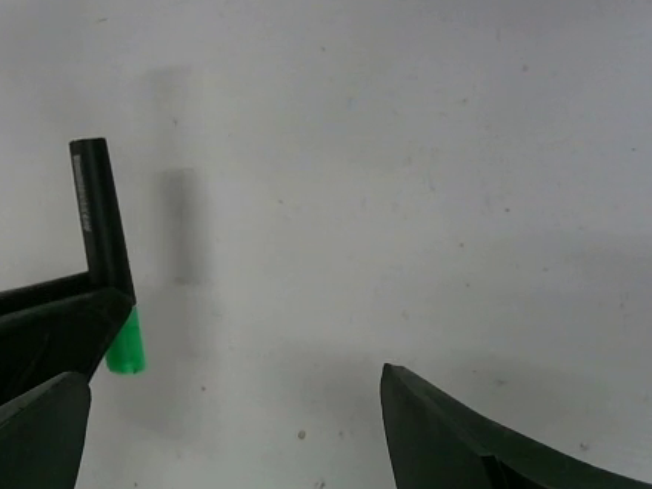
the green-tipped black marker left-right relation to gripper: Left
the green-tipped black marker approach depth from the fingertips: 10.1 cm
